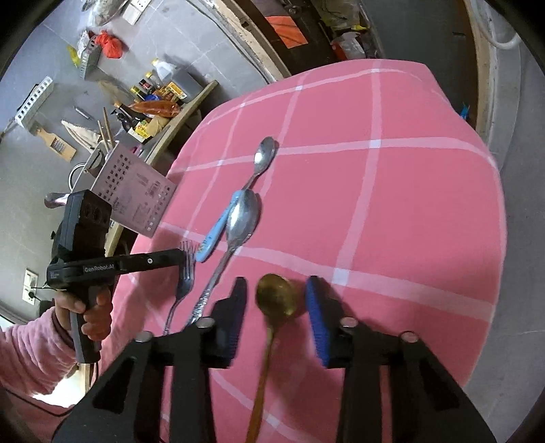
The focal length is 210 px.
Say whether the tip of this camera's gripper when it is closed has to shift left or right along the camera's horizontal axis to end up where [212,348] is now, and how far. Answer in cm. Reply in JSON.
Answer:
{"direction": "left", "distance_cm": 2.4}

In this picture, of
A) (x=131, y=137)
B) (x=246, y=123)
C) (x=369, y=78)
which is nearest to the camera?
(x=369, y=78)

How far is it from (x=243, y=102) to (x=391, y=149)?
0.826 ft

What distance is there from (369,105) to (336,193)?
0.318 ft

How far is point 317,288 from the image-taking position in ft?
0.35

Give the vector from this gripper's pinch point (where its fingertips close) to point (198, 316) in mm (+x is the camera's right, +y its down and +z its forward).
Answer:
(-66, 37, 32)

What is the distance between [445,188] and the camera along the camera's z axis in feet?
0.31

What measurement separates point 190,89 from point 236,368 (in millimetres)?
848

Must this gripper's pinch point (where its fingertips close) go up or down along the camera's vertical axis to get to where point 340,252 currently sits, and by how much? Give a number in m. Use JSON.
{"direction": "up", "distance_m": 0.023}

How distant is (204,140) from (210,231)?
20.5cm

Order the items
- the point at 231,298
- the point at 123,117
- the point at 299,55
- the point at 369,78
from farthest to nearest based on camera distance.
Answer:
the point at 299,55, the point at 123,117, the point at 369,78, the point at 231,298

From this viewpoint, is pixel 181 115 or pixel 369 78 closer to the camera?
pixel 369 78

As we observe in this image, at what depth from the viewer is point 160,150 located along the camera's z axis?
0.54 metres

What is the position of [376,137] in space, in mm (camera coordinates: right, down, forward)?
(82, -74, 141)

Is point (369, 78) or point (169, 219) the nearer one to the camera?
point (369, 78)

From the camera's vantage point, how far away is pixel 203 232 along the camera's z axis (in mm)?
226

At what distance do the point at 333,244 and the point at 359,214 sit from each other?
0.085 feet

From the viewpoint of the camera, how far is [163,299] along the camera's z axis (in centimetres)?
21.1

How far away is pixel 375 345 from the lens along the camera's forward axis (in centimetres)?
6.4

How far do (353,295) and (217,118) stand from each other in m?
0.35

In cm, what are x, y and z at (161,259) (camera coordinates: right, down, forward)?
(-12.0, 3.2, 20.0)

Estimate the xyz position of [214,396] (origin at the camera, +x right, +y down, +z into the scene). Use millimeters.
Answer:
(-47, 131, 122)

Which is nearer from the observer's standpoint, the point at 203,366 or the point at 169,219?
the point at 203,366

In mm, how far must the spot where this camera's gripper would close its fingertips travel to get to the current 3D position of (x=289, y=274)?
12

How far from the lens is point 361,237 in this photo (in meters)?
0.12

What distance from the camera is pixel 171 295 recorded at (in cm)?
20.7

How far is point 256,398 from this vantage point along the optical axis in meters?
0.10
